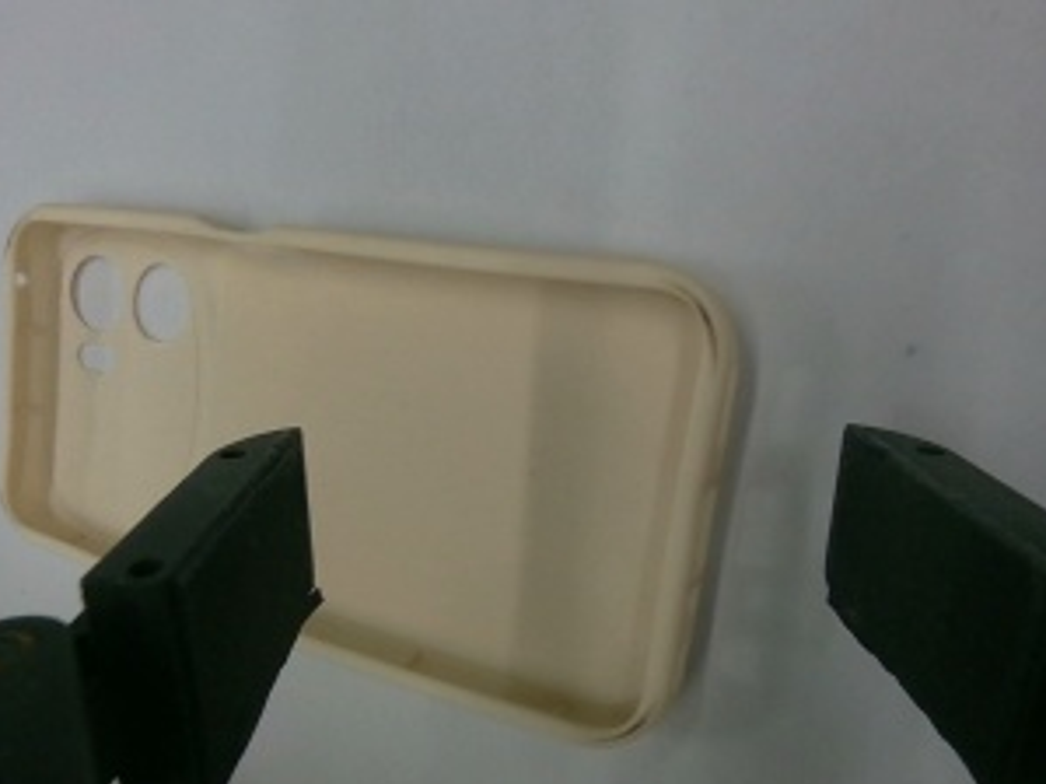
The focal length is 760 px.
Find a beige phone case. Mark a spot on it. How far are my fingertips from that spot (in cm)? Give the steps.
Where the fingertips would meet: at (574, 471), depth ≈ 11.4 cm
Beige phone case: at (365, 474), depth ≈ 16.0 cm
Ahead = object depth - fingertip depth = 16.0 - 11.4 = 4.6 cm
Right of the fingertips ≈ -4.0 cm
Down from the fingertips ≈ 0.4 cm
Total distance = √(ahead² + right² + down²) = √(4.6² + (-4.0)² + 0.4²) = 6.1 cm
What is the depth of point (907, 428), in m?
0.117
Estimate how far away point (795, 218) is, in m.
0.121
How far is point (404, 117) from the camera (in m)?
0.149
